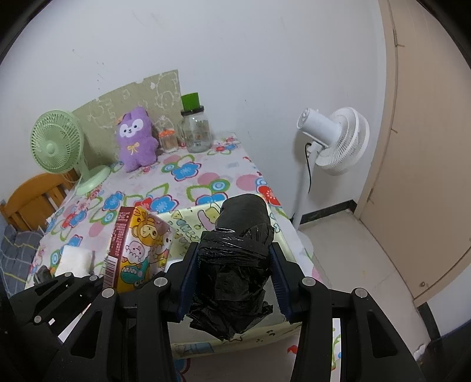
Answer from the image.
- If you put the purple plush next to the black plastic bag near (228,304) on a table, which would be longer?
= purple plush
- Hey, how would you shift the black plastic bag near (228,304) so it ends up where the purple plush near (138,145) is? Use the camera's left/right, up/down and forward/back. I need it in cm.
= left 29.8 / up 23.3 / forward 40.6
